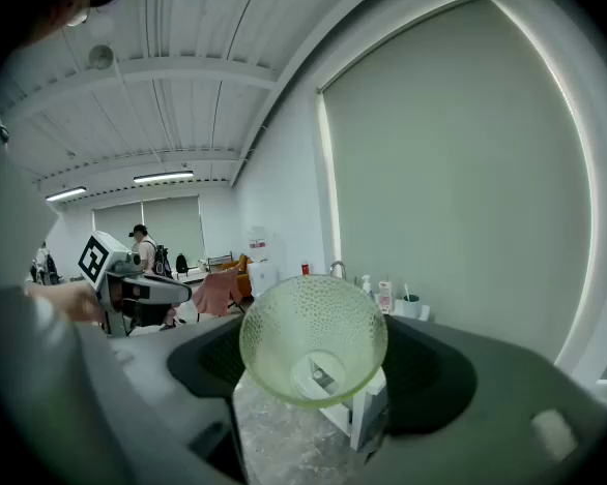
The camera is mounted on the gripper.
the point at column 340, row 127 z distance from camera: 1053mm
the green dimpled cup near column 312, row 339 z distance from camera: 94mm
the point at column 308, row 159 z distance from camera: 1199mm
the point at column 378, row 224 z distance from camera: 940mm
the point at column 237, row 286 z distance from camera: 2237mm
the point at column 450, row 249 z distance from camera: 590mm
